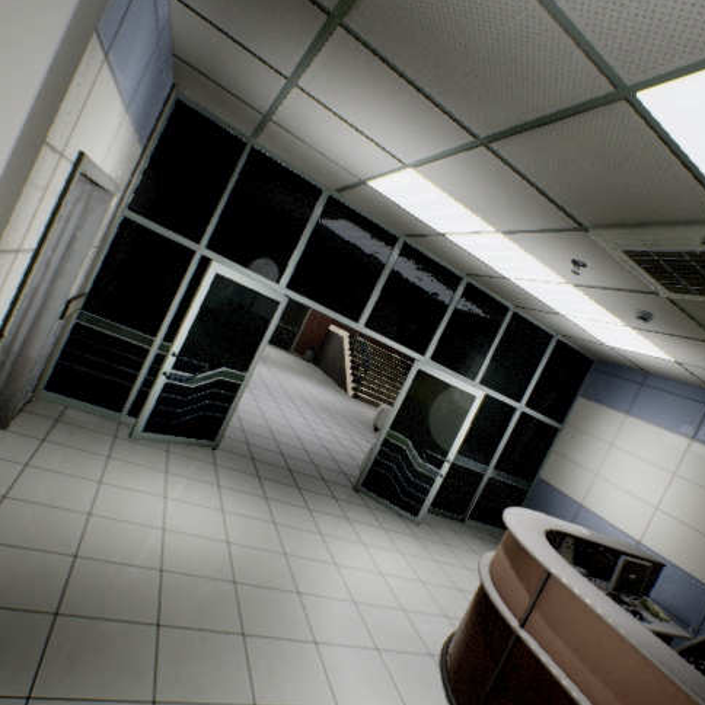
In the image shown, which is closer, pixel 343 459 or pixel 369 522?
pixel 369 522

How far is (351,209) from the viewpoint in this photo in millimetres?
5561

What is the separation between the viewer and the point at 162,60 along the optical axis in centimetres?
364

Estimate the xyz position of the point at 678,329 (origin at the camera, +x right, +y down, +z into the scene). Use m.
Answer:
(3.04, -0.21, 4.07)

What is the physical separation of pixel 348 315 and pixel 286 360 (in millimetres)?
10762

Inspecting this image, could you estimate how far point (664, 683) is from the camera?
1983 millimetres

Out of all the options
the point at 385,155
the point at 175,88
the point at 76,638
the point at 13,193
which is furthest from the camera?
the point at 175,88

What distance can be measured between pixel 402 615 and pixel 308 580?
0.86 meters

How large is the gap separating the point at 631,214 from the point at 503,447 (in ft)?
16.6

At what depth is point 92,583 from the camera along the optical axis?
280 centimetres

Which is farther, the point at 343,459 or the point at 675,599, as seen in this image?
the point at 343,459

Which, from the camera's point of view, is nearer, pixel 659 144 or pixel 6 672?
pixel 659 144

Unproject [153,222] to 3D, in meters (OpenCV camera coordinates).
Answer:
(-1.96, -1.30, 4.96)

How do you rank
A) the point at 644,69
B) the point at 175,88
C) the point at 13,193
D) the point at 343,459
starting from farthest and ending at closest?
the point at 343,459 > the point at 175,88 > the point at 13,193 > the point at 644,69

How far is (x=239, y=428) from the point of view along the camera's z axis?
22.2 ft

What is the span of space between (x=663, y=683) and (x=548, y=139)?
270 cm

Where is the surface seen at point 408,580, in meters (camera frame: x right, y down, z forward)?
(0.57, 2.24, 4.45)

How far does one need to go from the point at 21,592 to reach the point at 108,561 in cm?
52

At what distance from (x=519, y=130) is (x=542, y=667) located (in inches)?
118

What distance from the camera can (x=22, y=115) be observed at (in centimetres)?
172

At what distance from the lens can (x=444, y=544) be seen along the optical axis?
584 centimetres

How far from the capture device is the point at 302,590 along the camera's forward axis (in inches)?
140

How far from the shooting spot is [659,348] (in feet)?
16.5
